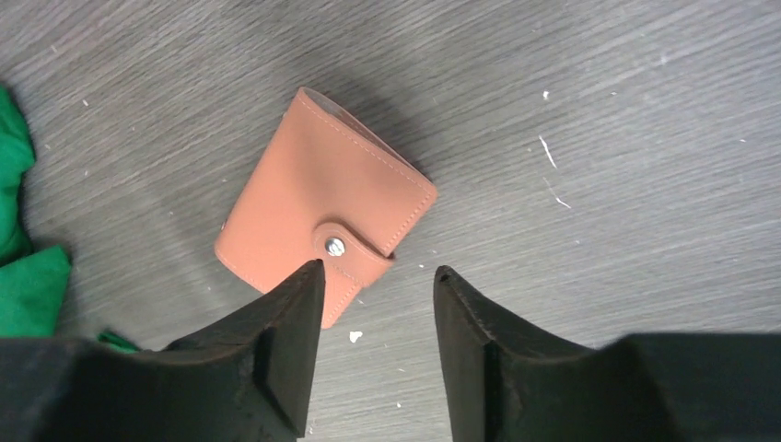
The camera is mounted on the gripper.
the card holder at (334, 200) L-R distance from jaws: Left 2 cm
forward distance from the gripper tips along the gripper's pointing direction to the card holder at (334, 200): 4 cm
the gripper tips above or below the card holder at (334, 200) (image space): Below
